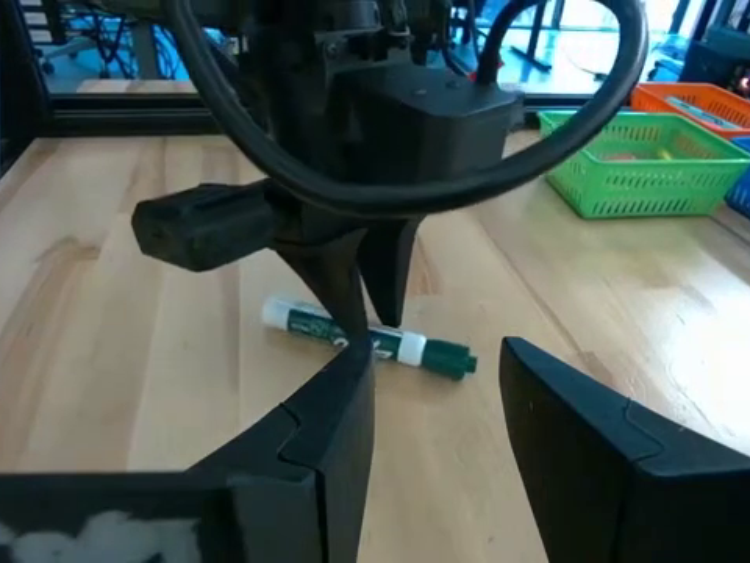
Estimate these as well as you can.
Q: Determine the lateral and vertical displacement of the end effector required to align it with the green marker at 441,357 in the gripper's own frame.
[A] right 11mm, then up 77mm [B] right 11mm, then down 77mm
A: B
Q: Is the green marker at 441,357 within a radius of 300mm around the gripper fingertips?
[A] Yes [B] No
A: A
